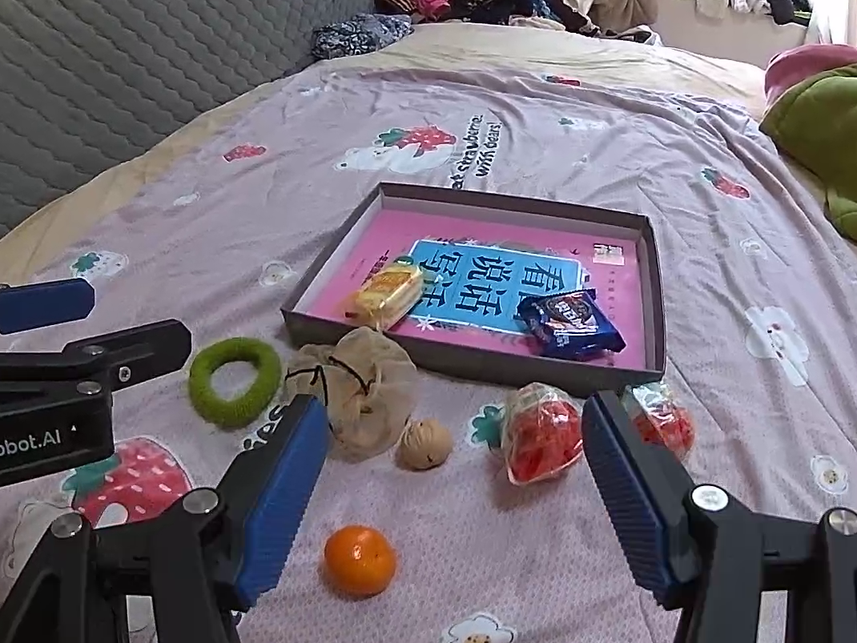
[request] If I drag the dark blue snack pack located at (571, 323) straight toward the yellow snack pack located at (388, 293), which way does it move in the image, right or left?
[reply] left
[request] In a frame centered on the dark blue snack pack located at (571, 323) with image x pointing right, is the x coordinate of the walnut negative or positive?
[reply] negative
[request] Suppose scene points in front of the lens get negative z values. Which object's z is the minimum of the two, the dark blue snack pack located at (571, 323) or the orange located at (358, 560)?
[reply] the dark blue snack pack
